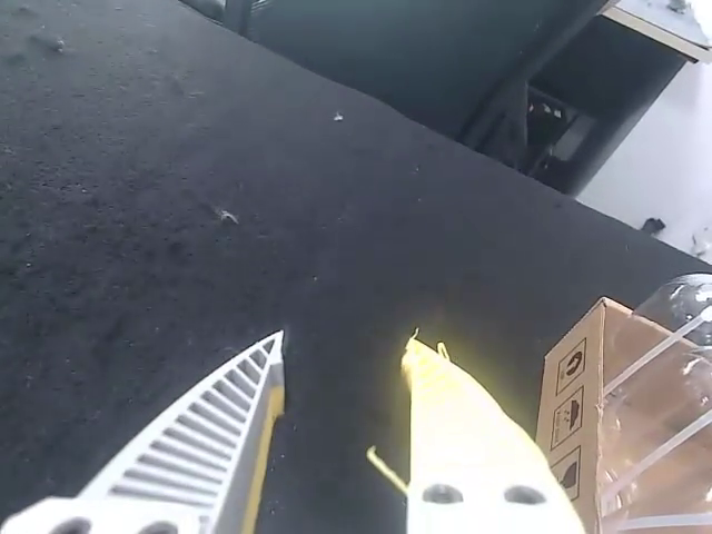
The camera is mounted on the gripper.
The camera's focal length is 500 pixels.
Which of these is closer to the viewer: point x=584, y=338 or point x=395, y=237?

Point x=584, y=338 is closer.

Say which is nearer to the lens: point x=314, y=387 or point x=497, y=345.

Point x=314, y=387 is nearer.

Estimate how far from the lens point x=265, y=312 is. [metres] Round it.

About 0.24 metres from the camera.

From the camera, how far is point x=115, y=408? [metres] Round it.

The camera is 0.19 metres from point x=115, y=408.

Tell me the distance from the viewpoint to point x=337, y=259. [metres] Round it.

That's 0.28 metres.

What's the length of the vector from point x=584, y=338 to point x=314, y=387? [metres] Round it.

About 0.13 metres, straight-line.

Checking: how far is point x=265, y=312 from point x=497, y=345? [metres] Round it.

That's roughly 0.13 metres.

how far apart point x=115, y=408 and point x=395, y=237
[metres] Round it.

About 0.18 metres apart.

